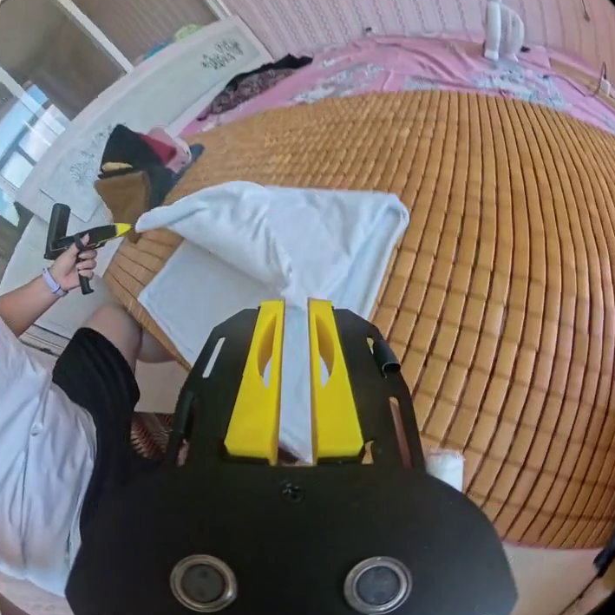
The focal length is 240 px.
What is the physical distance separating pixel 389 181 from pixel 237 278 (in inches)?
11.09

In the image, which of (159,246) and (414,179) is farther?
(159,246)

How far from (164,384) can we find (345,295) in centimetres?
112.4

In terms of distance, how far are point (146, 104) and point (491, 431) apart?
1.697 metres

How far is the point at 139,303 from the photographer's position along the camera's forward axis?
0.470 meters

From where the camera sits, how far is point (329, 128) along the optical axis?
0.468 m

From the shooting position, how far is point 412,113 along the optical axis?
1.281 feet

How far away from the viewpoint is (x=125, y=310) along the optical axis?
51.1 centimetres

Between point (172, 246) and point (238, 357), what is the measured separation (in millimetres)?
532

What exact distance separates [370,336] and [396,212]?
261mm

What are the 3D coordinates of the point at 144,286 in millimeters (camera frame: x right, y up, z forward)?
(-378, 47, 486)

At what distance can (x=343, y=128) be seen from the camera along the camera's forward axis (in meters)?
0.447

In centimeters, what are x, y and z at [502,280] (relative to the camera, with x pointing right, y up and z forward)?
(21.4, 2.7, 21.7)

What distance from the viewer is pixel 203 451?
55 millimetres

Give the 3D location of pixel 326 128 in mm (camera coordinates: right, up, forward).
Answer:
(50, 413, 476)

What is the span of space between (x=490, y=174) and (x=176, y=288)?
0.569 m

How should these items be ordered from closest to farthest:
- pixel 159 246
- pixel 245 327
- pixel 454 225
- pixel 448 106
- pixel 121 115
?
pixel 245 327 → pixel 454 225 → pixel 448 106 → pixel 159 246 → pixel 121 115

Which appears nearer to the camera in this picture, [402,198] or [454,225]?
[454,225]

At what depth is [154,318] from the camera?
1.374 feet

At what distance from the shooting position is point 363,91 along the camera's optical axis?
50.9cm

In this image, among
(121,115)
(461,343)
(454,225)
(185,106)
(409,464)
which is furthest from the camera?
(185,106)

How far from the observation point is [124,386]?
39.4cm

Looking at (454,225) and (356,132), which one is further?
(356,132)
